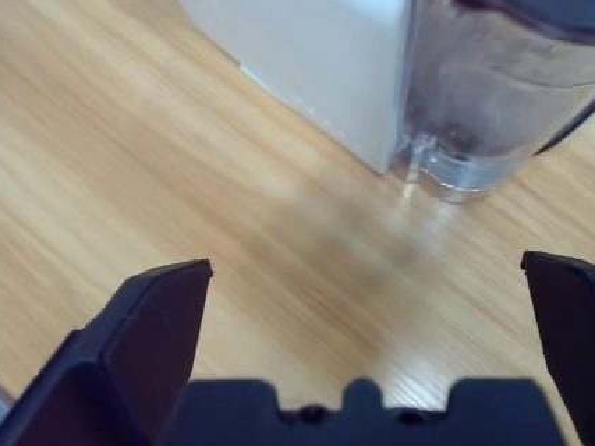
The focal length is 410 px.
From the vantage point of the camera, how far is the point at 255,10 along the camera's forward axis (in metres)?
0.220

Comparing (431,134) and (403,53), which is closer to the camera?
(403,53)

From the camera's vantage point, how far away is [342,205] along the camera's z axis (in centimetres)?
28.5

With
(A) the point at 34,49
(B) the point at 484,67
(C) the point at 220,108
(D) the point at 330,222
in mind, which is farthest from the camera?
(A) the point at 34,49

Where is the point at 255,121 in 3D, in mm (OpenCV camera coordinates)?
(-28, -69, 309)

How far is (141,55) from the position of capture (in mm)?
336

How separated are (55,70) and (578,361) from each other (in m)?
0.379

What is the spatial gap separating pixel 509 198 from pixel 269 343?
0.616 feet

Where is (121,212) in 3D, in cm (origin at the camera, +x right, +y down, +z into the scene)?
(-11.9, -0.6, 31.0)

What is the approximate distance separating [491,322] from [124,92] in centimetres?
30.1

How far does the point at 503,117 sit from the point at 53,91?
1.035 feet

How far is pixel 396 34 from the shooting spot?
14.9cm

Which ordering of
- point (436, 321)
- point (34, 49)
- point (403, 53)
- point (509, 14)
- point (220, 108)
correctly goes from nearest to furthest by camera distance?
point (509, 14), point (403, 53), point (436, 321), point (220, 108), point (34, 49)

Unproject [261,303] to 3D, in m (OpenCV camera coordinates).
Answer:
(-0.024, 0.054, 0.279)

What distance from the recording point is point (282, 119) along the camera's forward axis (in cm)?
30.7

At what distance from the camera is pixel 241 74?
31.9 cm

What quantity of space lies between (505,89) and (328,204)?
0.158 metres

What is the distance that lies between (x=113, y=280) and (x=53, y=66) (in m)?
0.166

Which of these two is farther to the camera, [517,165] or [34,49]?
[34,49]

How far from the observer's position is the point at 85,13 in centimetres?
35.2

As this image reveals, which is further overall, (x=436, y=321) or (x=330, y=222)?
(x=330, y=222)

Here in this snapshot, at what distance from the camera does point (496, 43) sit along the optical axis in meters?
0.125

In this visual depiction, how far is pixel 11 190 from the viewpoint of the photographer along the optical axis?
0.328 metres
